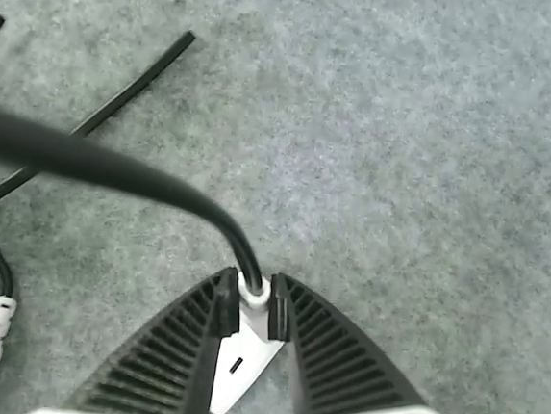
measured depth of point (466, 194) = 0.211 m.
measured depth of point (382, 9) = 0.229 m.
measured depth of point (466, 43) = 0.232 m.
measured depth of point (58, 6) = 0.219 m.
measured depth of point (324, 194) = 0.202 m.
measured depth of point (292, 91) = 0.211 m.
